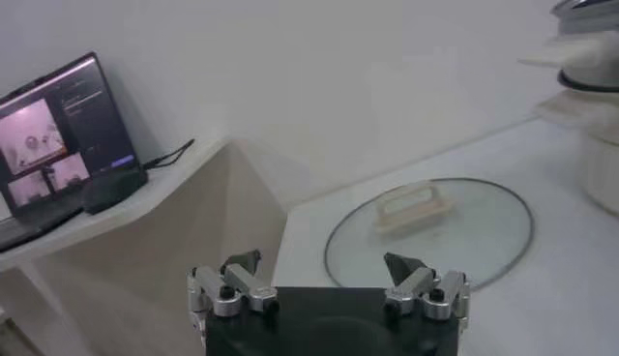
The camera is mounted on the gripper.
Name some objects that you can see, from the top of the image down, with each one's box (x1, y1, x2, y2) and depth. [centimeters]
black laptop: [0, 53, 139, 252], 63.9 cm
black cable: [143, 138, 194, 170], 65.5 cm
glass pot lid: [324, 178, 534, 289], 40.1 cm

